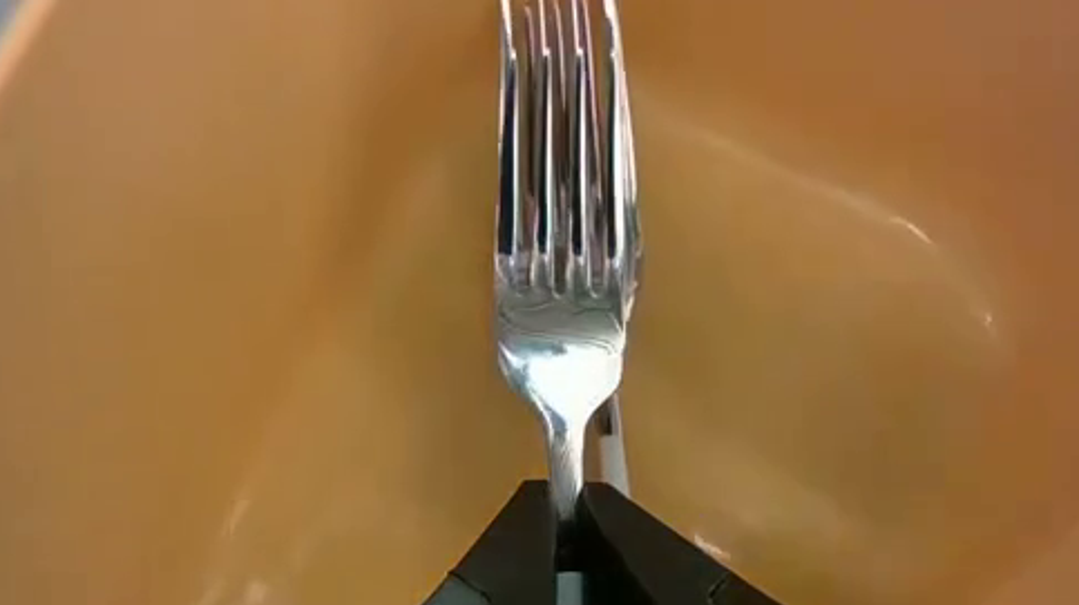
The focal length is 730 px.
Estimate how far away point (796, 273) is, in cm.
13.9
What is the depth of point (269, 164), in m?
0.10
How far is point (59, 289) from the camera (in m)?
0.08
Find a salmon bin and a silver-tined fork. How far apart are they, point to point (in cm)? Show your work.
Salmon bin: at (170, 427), depth ≈ 11.1 cm
Silver-tined fork: at (568, 222), depth ≈ 11.8 cm
Difference in the image plane ≈ 7.0 cm
Depth difference = 11.8 − 11.1 = 0.7 cm
Distance = √(difference in the image plane² + depth difference²) = √(7.0² + 0.7²) = 7.0 cm
